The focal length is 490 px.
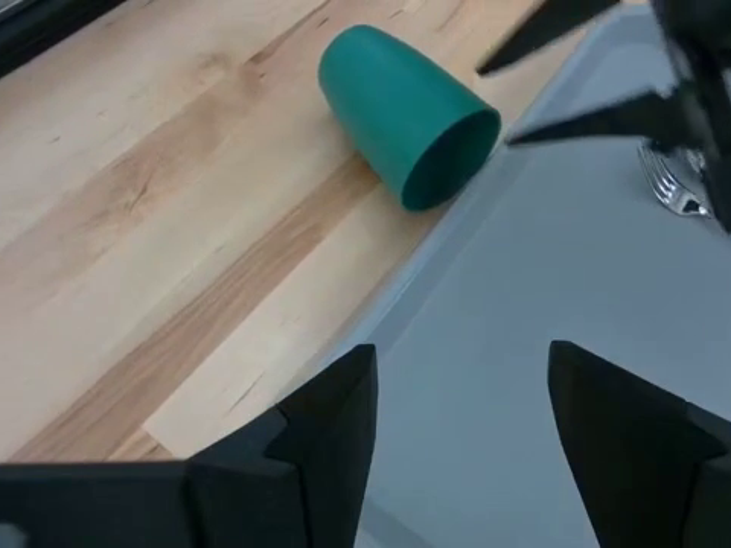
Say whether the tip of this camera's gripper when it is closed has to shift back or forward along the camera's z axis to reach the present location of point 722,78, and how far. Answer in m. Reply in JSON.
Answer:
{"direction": "forward", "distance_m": 0.080}

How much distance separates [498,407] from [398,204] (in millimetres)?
143

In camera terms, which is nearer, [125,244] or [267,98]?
[125,244]

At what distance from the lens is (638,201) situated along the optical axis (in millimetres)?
335

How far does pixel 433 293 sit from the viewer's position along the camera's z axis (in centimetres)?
30.3

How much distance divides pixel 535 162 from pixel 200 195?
8.93 inches

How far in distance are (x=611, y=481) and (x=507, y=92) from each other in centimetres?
34.4

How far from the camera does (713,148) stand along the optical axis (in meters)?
0.186

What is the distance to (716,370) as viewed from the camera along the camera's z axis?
11.56 inches

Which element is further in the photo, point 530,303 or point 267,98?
point 267,98

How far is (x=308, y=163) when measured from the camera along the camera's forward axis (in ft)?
1.097

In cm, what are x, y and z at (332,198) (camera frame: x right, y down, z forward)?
(-2.0, -4.9, 32.6)

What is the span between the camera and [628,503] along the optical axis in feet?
0.230

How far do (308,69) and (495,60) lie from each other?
16.7 cm

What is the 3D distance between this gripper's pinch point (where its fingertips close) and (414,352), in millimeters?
185

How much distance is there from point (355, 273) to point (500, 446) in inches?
5.25

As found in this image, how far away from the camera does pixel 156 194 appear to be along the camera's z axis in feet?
1.053

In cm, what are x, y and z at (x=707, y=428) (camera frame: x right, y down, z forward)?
(4.6, 2.1, 6.1)

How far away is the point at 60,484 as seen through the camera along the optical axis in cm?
3.8

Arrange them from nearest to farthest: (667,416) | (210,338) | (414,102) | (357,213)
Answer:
(667,416)
(414,102)
(210,338)
(357,213)

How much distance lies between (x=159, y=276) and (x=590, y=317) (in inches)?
10.45

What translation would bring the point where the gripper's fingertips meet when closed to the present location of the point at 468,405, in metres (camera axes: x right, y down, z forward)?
(0.038, 0.056, 0.173)

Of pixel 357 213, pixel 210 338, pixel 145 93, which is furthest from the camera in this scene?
pixel 145 93

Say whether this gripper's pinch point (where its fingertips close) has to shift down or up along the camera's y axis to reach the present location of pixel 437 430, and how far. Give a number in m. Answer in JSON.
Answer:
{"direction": "down", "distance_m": 0.068}

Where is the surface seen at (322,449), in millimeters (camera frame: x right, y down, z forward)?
(-6, 23, 65)

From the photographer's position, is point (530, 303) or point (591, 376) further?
point (530, 303)

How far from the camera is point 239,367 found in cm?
28.6
